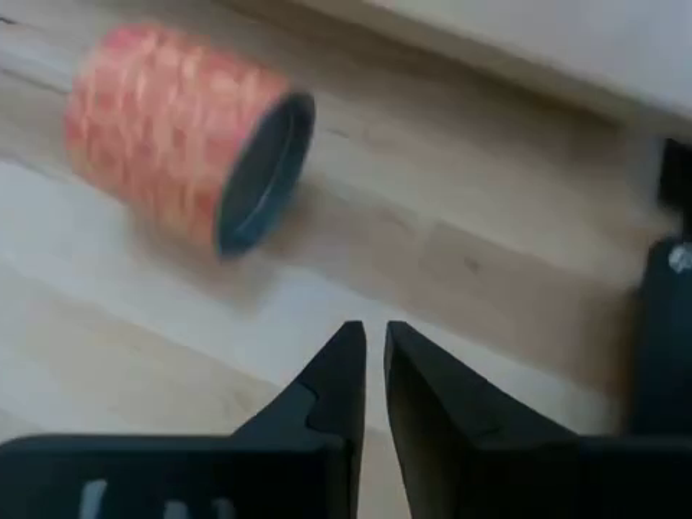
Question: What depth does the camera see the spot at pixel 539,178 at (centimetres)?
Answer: 20.9 cm from the camera.

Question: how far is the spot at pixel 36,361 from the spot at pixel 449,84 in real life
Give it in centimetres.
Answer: roughly 20.9 cm

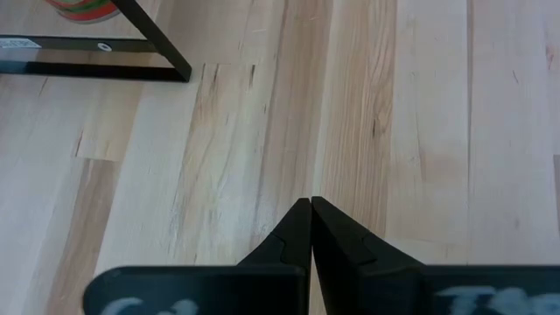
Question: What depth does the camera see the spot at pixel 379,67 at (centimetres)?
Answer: 18.7 cm from the camera.

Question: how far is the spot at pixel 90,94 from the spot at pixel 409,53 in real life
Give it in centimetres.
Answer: roughly 23.4 cm

